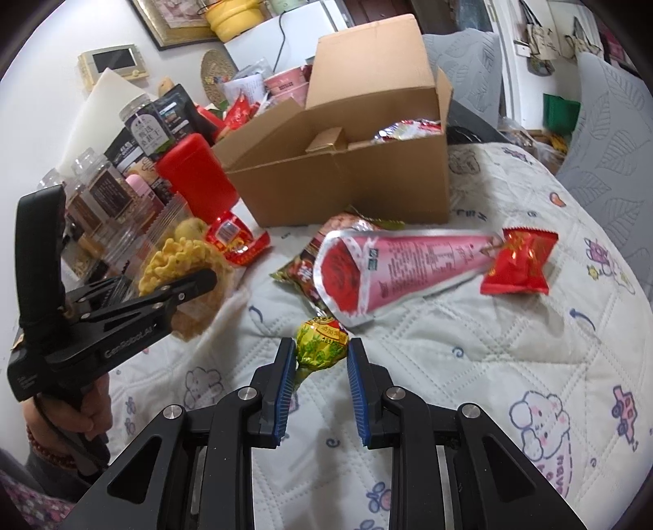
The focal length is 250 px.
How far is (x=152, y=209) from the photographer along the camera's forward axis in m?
0.341

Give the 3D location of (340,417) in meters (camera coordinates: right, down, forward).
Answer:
(0.012, 0.089, 0.143)

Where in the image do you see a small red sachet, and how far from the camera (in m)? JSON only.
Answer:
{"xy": [518, 261], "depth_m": 0.131}

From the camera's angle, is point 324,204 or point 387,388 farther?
point 324,204

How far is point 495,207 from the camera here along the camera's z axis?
19.2cm

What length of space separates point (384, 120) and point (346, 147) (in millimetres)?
81

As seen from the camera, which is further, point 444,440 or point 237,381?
point 237,381

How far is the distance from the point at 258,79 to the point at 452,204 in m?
0.577

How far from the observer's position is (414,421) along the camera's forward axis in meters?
0.061

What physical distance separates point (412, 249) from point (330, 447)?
0.146 metres

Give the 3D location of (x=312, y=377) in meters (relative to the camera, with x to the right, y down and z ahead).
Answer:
(-0.006, 0.070, 0.168)

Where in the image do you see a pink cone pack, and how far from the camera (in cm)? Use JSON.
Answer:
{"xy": [392, 269], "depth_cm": 17.3}

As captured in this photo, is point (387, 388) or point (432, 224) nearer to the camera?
point (387, 388)

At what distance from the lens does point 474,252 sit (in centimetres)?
16.3

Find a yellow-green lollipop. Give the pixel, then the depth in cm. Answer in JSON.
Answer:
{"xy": [320, 340], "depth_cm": 10.9}

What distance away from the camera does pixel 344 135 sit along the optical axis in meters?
0.380

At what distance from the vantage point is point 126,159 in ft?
1.164

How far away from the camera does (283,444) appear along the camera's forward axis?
14.3cm

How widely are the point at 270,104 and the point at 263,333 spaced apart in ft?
1.347

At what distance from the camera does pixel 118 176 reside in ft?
0.924
